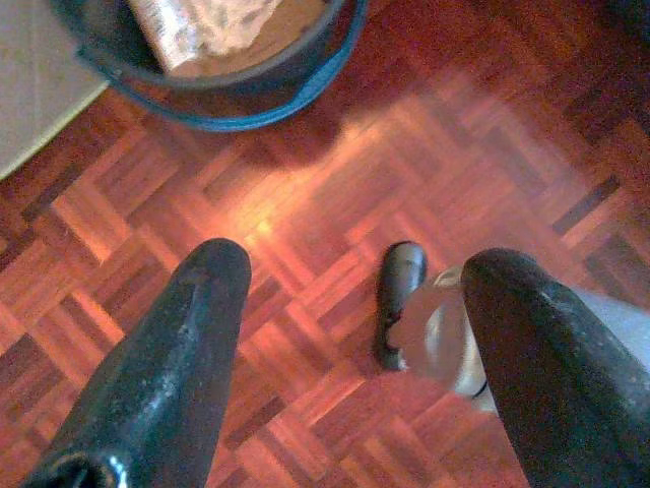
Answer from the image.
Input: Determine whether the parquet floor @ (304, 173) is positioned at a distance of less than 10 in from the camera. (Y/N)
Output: N
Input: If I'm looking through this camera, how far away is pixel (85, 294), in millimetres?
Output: 632 mm
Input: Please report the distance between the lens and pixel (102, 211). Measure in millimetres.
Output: 632 mm
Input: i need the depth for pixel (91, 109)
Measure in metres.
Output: 0.626 m
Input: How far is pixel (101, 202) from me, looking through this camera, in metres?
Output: 0.632 m
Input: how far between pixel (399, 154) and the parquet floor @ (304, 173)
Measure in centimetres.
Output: 15.0 cm
